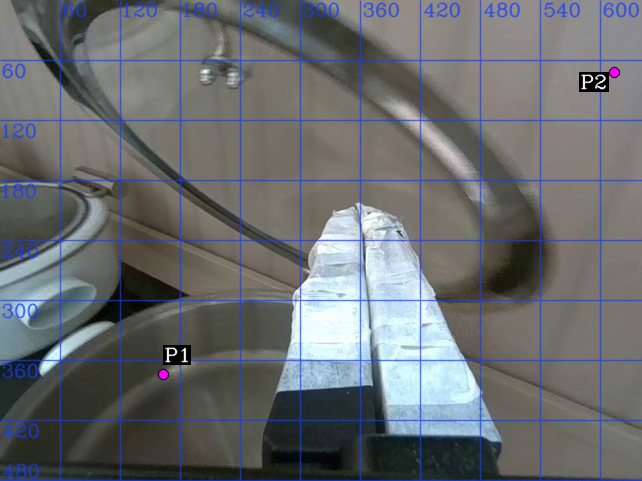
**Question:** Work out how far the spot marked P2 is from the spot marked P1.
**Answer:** Approximately 46.2 cm

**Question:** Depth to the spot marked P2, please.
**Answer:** Approximately 30.6 cm

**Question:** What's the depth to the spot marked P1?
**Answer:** Approximately 41.4 cm

